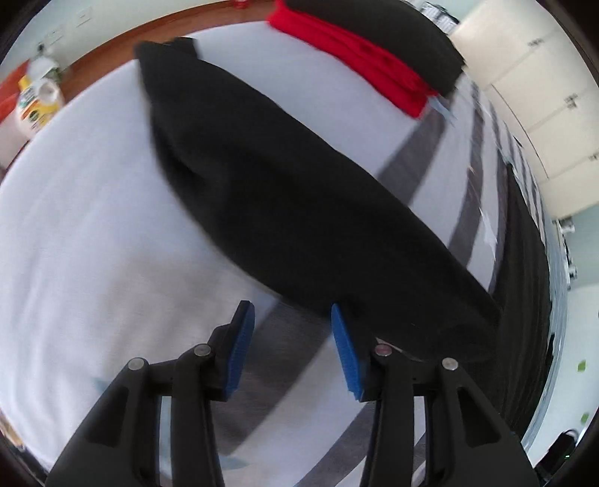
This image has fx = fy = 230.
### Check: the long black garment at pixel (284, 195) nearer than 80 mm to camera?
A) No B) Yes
A) No

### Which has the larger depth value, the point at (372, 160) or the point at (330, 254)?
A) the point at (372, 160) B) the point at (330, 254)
A) the point at (372, 160)

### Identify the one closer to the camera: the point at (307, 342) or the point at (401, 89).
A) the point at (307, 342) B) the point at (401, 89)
A) the point at (307, 342)

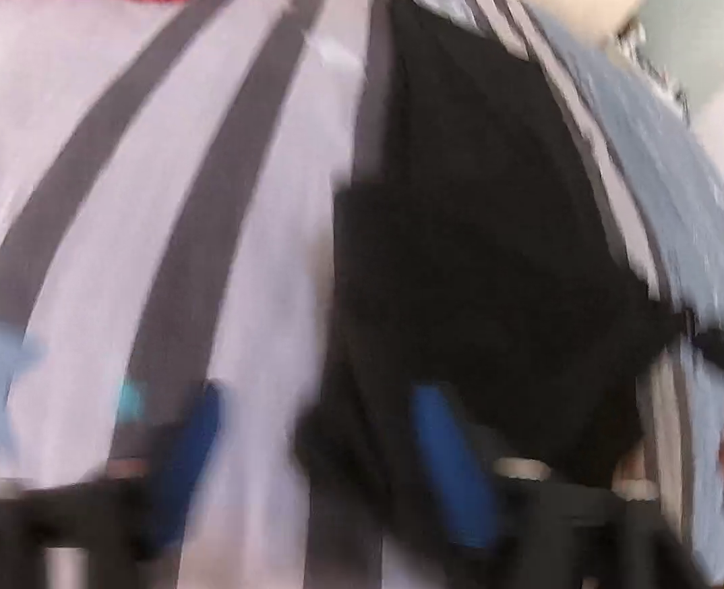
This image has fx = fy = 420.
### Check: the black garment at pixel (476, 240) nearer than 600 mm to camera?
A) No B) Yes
B) Yes

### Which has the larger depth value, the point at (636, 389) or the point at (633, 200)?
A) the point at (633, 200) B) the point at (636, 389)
A) the point at (633, 200)

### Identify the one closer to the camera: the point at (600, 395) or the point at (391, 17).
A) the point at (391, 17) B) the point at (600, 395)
B) the point at (600, 395)

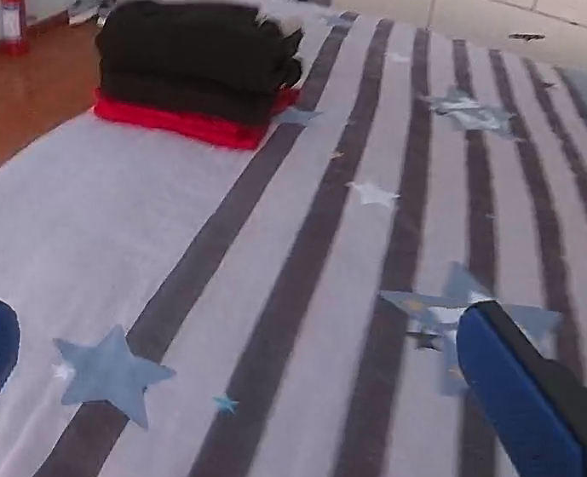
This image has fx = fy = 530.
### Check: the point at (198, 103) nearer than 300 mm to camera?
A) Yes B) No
B) No

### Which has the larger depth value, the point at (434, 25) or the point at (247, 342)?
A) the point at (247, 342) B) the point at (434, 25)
B) the point at (434, 25)

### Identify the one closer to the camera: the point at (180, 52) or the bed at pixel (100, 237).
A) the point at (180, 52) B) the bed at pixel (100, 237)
B) the bed at pixel (100, 237)

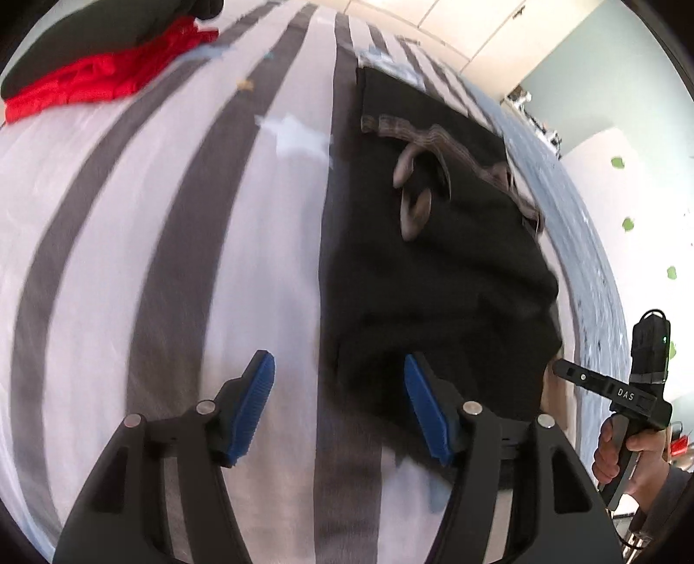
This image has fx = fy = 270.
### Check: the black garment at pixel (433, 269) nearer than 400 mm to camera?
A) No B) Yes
B) Yes

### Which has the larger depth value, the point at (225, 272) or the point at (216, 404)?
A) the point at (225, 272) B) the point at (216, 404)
A) the point at (225, 272)

